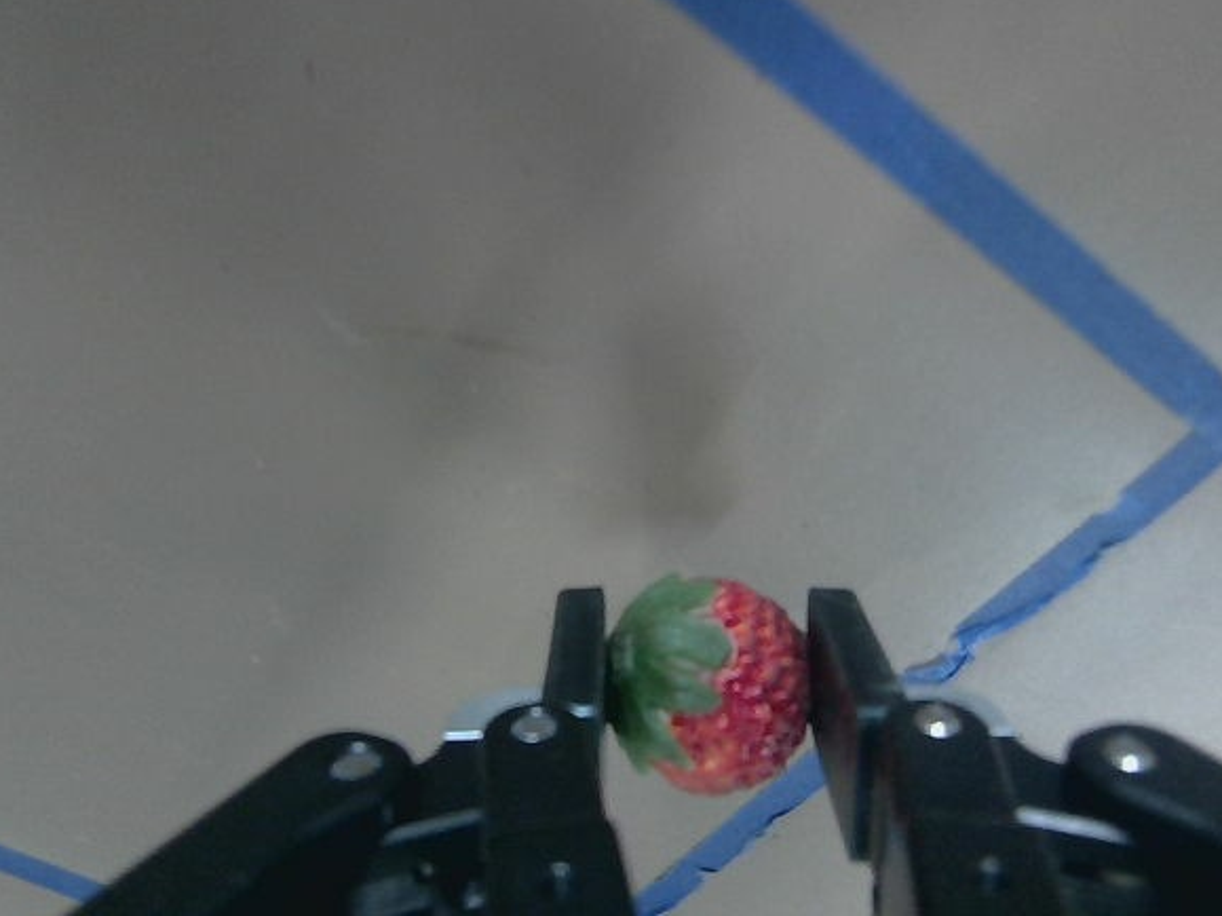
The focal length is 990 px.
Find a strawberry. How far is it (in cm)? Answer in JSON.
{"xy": [708, 695], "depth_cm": 13.6}
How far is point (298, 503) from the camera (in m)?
0.164
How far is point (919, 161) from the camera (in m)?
0.133
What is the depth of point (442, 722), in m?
0.191
